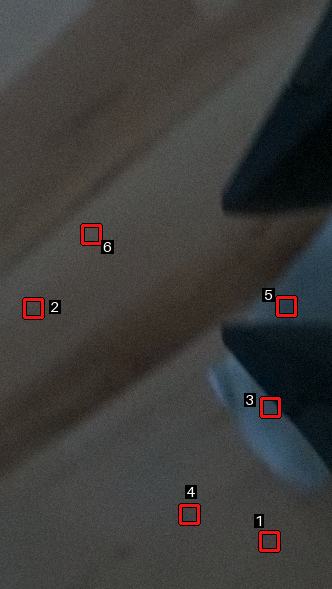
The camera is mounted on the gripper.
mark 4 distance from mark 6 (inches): 2.8
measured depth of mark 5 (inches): 4.6
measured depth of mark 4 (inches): 4.7
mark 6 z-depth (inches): 5.3
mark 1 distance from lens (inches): 4.4
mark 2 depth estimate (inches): 5.4
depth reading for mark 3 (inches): 4.5
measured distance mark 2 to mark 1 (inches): 3.1
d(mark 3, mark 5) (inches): 0.9
